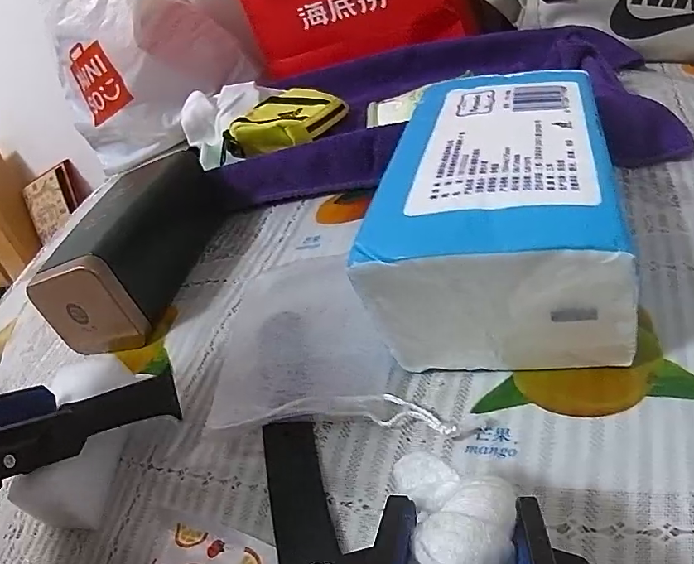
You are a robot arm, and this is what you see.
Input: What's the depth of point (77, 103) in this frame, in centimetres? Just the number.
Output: 57.3
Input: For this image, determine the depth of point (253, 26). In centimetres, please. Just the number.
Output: 52.5
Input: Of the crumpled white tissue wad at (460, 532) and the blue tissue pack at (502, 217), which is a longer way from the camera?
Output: blue tissue pack
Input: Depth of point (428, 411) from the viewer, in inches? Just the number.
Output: 6.8
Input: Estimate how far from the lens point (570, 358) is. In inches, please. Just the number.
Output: 6.4
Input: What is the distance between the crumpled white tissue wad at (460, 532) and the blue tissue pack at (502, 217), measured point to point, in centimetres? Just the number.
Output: 9.6
